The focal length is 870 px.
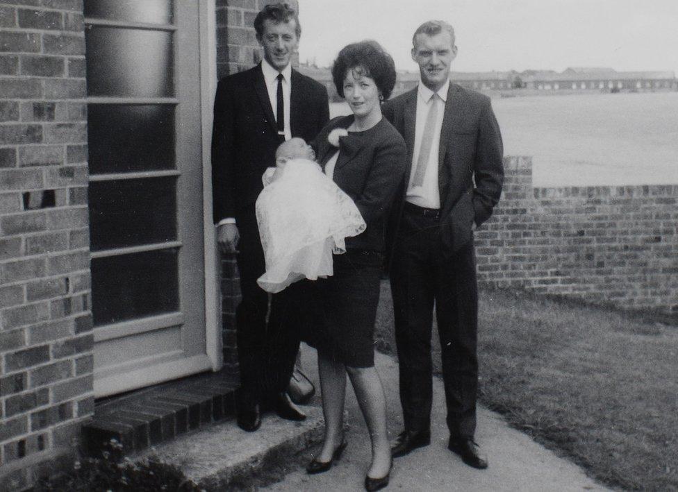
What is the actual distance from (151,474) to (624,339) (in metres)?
5.79

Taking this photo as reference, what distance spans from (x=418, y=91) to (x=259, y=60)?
100 centimetres

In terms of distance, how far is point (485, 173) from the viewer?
14.3 ft

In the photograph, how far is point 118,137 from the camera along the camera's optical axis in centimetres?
446

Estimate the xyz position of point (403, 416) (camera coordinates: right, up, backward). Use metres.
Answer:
(0.36, -0.95, -4.82)

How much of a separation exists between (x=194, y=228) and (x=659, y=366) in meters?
4.37

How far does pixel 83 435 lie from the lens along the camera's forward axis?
4.03m

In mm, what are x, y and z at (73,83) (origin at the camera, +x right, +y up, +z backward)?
(-1169, 717, -3840)

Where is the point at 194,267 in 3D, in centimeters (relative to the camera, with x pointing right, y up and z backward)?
(-81, -12, -484)

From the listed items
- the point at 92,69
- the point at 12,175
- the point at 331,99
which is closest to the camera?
the point at 12,175

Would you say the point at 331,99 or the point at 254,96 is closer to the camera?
the point at 254,96

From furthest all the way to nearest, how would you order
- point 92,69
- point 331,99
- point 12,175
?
point 331,99 → point 92,69 → point 12,175

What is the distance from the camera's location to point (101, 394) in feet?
14.4

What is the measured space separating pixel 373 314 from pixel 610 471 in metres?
1.46

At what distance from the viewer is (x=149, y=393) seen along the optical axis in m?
4.51

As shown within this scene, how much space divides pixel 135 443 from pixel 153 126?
1.66 meters

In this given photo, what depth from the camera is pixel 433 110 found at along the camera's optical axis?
4.37m

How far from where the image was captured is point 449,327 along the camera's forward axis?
447 centimetres

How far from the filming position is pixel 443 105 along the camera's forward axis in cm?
438

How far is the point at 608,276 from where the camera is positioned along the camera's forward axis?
1078 cm

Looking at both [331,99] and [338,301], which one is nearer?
[338,301]

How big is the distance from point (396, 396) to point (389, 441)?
3.21ft

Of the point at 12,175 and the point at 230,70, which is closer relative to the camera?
the point at 12,175
